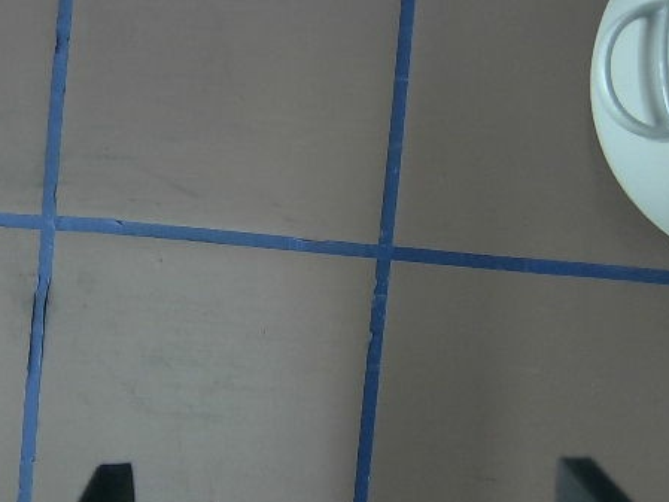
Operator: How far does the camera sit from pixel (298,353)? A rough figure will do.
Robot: 487 millimetres
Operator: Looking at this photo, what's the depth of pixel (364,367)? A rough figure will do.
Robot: 489 millimetres
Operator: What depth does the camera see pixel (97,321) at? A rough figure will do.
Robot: 483 millimetres
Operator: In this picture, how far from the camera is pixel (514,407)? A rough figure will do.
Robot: 493 millimetres
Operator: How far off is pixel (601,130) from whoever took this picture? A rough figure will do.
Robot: 442 millimetres
